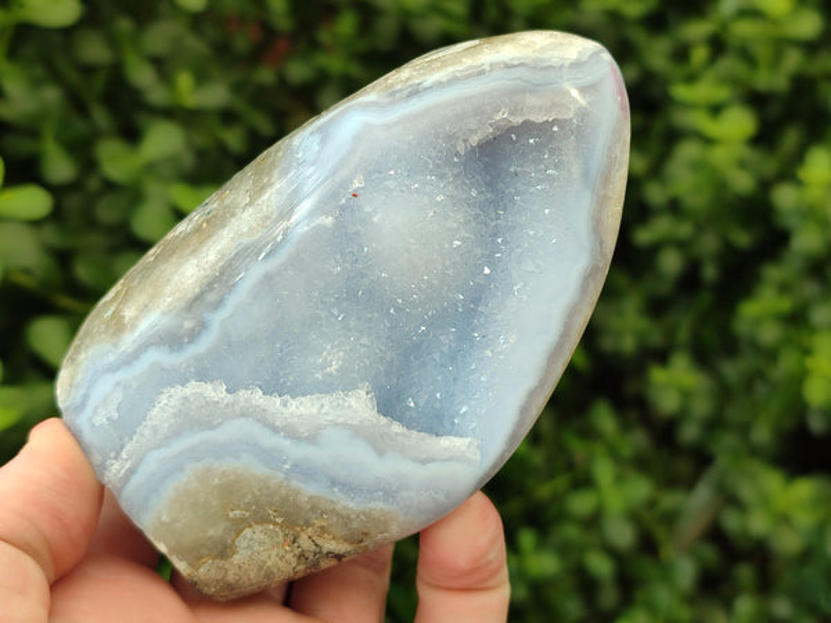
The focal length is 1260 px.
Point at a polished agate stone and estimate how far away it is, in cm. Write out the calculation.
Position in the image: (360, 314)
Opposite edges: (136, 522), (618, 74)
Apparent span = √((618 − 136)² + (522 − 74)²) = 658 px
Physical span ≈ 11.3 cm
Depth = focal length × physical span ÷ apparent span = 1260 × 11.3 ÷ 658 = 21.6 cm
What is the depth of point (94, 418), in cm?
21.6
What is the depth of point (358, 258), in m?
0.21
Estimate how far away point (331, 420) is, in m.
0.21
